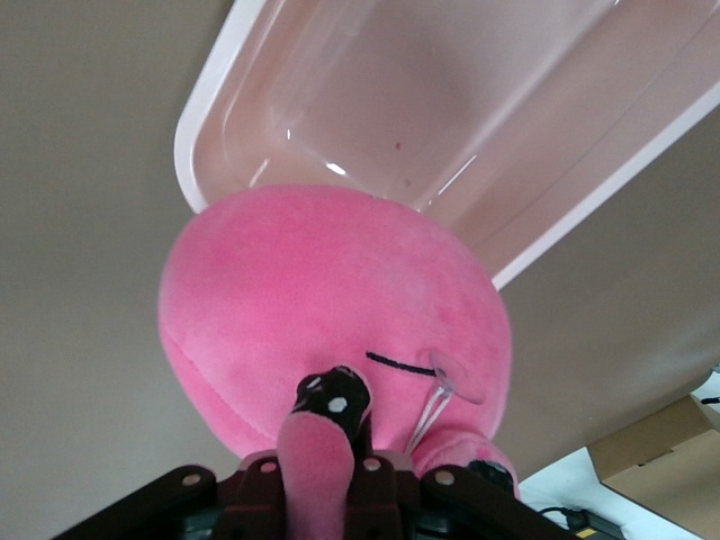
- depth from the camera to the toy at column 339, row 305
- 6.9 inches.
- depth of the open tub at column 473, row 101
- 14.8 inches.
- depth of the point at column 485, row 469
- 5.5 inches.
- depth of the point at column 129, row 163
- 16.5 inches.
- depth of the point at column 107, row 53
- 14.3 inches.
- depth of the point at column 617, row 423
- 24.5 inches.
